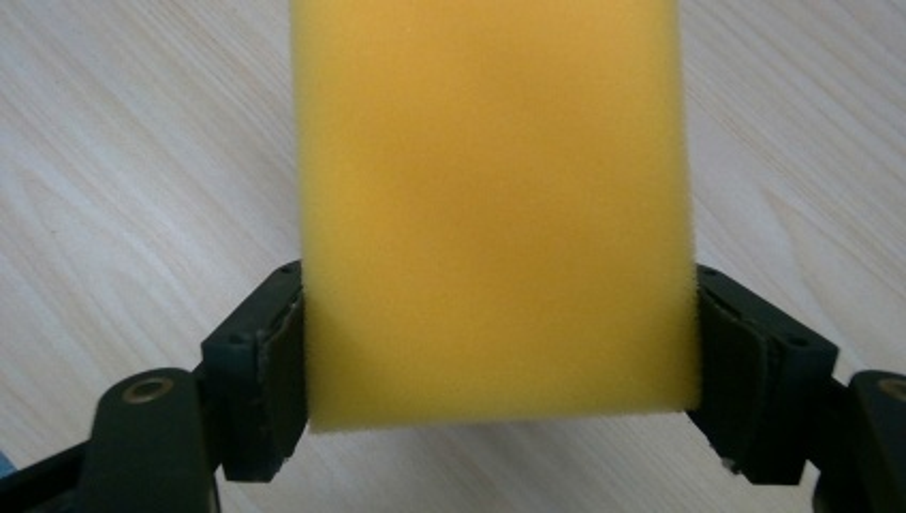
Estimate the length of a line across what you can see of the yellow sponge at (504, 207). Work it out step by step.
True size ≈ 6.7 cm
Edge pixels: (302, 215), (686, 200)
Apparent size = √((686 − 302)² + (215 − 200)²) = 384 px
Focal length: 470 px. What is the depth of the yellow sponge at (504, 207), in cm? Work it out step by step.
Depth = focal length × true size ÷ apparent size = 470 × 6.7 ÷ 384 = 8.2 cm
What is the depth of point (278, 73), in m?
0.177
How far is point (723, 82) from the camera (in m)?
0.185
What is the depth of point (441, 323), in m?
0.079
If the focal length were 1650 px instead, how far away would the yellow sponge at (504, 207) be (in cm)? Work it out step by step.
Depth = focal length × true size ÷ apparent size = 1650 × 6.7 ÷ 384 = 28.8 cm
